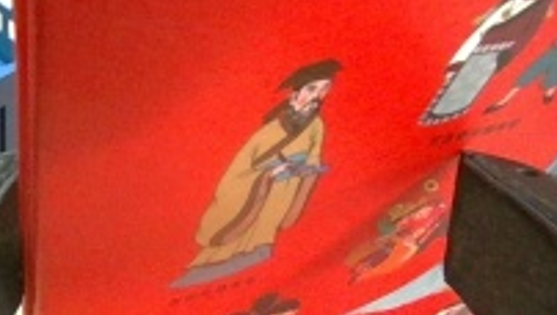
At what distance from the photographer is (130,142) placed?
0.067 m

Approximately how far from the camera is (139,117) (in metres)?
0.065

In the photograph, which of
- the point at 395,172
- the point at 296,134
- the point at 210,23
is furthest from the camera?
the point at 395,172

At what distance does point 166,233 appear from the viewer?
0.275 ft

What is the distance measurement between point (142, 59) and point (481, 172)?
0.056 meters

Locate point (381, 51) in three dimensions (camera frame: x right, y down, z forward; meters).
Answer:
(0.012, -0.013, 0.077)

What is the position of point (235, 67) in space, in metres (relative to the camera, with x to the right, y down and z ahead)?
(-0.005, -0.010, 0.066)

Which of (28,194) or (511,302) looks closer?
(28,194)

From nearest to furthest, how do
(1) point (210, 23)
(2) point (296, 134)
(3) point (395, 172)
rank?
(1) point (210, 23) → (2) point (296, 134) → (3) point (395, 172)

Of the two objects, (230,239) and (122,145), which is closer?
(122,145)

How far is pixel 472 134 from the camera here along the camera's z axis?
0.104 meters

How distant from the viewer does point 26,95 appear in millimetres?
57

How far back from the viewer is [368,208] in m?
0.108

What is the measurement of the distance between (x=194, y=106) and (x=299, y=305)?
92mm

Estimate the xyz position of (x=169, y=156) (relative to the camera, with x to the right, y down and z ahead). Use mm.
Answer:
(-13, 0, 72)

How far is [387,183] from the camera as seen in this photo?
0.341 ft

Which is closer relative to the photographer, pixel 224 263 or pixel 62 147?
pixel 62 147

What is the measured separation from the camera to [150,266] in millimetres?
89

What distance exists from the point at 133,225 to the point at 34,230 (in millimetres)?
13

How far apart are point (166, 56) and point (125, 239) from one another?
1.23 inches

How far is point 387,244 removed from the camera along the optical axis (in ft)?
0.449

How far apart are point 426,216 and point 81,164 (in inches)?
3.34

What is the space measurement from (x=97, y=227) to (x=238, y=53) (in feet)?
0.099
